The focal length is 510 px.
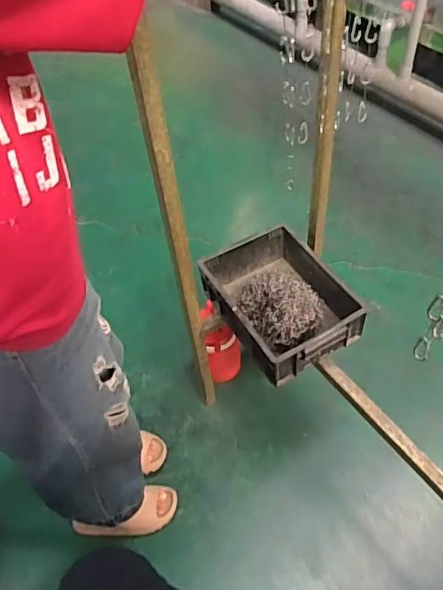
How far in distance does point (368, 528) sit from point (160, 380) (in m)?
0.708

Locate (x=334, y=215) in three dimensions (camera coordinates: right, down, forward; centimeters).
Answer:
(45.1, -31.1, 194.0)

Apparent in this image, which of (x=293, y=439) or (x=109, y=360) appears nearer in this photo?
(x=109, y=360)

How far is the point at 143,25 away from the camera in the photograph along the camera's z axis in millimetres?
707

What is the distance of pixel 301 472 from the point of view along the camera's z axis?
1.312 metres

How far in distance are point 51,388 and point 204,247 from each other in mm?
1288

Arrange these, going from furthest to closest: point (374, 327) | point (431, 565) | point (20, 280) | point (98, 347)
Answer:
point (374, 327), point (431, 565), point (98, 347), point (20, 280)

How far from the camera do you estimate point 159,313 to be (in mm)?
1669

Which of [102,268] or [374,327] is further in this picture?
[102,268]

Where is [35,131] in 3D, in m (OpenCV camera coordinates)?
(-0.177, -0.162, 0.534)

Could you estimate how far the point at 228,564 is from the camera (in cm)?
119.5

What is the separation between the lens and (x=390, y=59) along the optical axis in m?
2.502

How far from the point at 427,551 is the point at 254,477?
1.476ft

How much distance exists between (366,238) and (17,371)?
144.3 centimetres

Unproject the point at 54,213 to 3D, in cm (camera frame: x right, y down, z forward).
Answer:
(-17.5, -8.9, 58.7)

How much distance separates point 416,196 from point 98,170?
1305 mm

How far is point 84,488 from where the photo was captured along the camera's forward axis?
1.052 meters

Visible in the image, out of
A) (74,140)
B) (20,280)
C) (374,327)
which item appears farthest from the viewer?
(74,140)

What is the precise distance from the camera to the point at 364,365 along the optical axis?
154.2 cm

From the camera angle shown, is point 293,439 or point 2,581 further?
point 293,439

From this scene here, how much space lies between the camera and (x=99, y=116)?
2.170 meters

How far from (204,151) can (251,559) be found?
1.936 m

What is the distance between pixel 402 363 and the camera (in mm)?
1524
